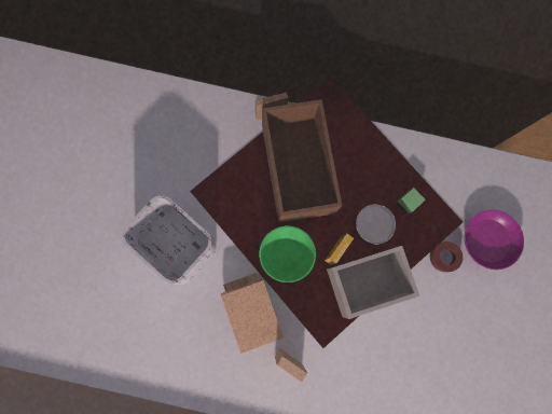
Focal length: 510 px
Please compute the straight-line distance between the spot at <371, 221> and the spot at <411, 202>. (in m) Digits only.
0.086

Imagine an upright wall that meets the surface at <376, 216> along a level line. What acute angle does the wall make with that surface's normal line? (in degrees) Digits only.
0

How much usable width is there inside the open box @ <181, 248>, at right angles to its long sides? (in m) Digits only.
0.102

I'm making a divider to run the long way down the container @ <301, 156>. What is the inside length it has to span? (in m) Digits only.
0.191

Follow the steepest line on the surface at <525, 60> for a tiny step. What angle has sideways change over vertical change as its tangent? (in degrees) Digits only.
0

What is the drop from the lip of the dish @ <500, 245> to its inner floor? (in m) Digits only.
0.022

